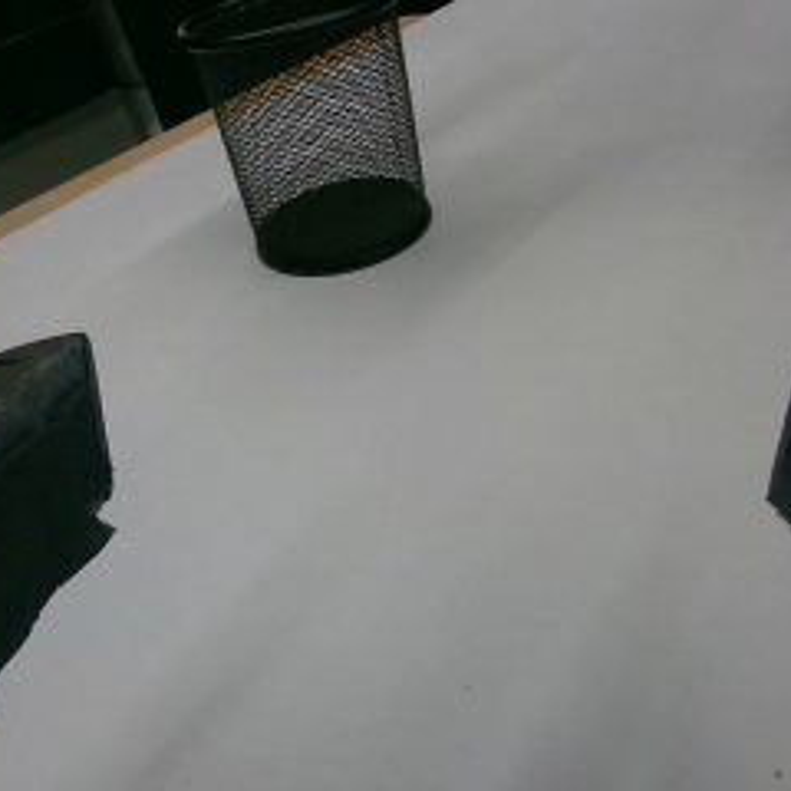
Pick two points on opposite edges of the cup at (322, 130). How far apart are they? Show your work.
Actual size: about 7.7 cm
Endpoints: (226, 146), (412, 116)
Size in the image = sqrt((412 - 226)^2 + (146 - 116)^2) = 188 px
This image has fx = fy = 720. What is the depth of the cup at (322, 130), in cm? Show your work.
Distance = focal length * actual size / size in the image = 720 * 7.7 / 188 = 29.5 cm
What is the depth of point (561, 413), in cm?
21.8
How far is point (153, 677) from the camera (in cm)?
17.3
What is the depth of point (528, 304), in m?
0.267
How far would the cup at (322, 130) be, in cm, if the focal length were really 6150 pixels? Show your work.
Distance = focal length * actual size / size in the image = 6150 * 7.7 / 188 = 251.9 cm
